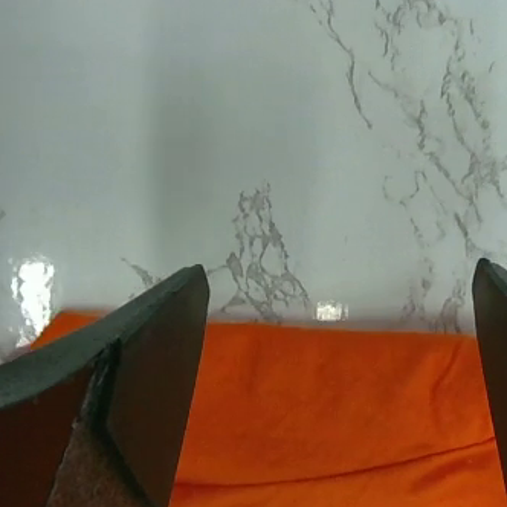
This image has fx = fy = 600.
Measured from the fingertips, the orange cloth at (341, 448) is 9.5 cm away.
